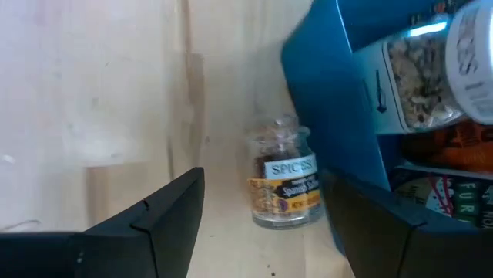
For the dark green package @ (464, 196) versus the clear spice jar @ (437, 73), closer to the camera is the clear spice jar.
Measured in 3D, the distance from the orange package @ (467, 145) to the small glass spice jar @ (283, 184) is 11.1 cm.
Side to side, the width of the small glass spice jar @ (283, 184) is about 3.7 cm.
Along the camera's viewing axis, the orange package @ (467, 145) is 14.4 cm out.
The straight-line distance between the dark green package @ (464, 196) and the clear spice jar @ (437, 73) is 8.0 cm.
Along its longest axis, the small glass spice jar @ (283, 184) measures 5.7 cm.
